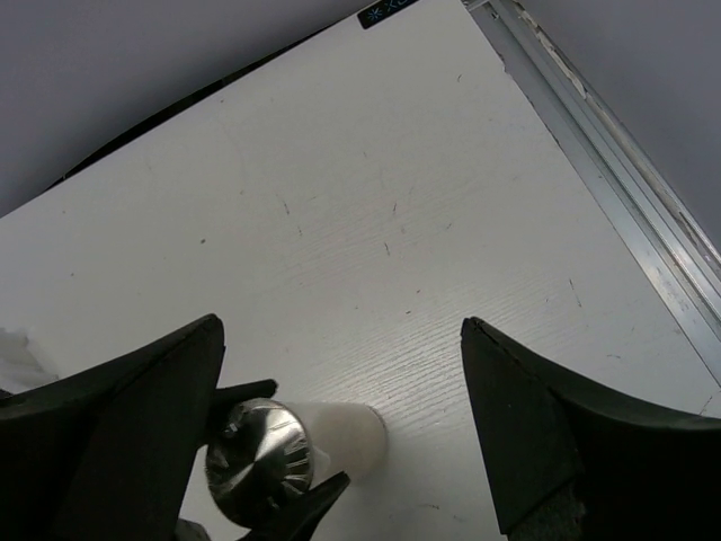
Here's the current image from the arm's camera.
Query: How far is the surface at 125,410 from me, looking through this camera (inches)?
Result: Roughly 3.4 inches from the viewpoint.
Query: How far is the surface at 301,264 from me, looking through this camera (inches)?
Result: Roughly 18.4 inches from the viewpoint.
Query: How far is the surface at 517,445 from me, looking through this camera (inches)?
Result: Roughly 3.8 inches from the viewpoint.
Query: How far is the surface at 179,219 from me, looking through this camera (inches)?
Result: Roughly 21.5 inches from the viewpoint.
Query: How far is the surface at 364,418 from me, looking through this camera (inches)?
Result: Roughly 13.5 inches from the viewpoint.
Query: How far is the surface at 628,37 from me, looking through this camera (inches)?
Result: Roughly 14.3 inches from the viewpoint.
